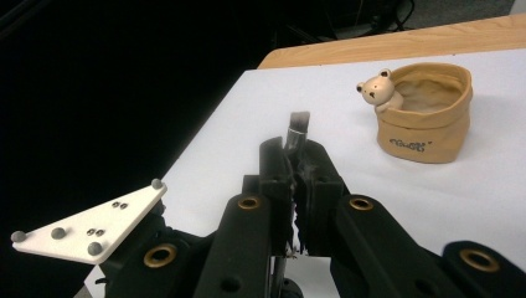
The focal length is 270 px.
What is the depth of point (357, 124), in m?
0.351
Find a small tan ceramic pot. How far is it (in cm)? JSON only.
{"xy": [422, 129], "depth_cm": 23.5}
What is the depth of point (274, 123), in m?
0.441
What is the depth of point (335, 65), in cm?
45.6
